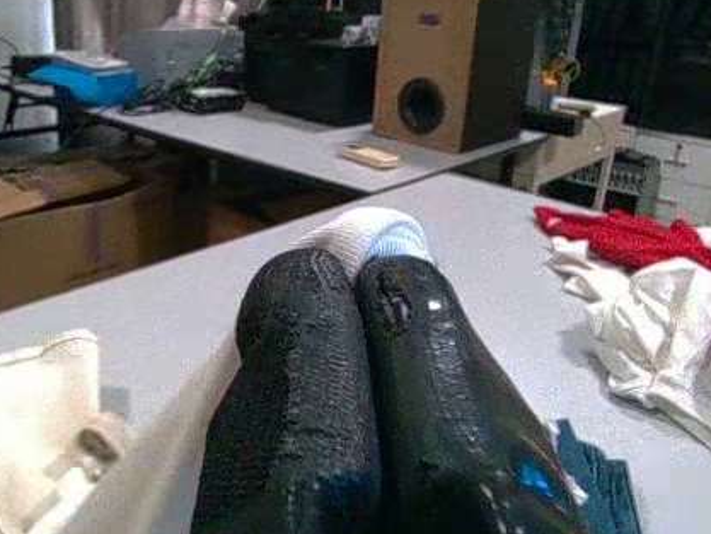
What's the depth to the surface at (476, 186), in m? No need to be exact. 1.11 m from the camera.
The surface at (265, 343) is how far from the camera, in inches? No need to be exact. About 3 in.
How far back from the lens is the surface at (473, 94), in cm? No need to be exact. Somewhere near 127 cm.
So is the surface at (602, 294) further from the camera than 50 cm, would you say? yes
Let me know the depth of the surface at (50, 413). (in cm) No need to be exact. 47 cm or so.
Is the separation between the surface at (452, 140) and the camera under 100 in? yes
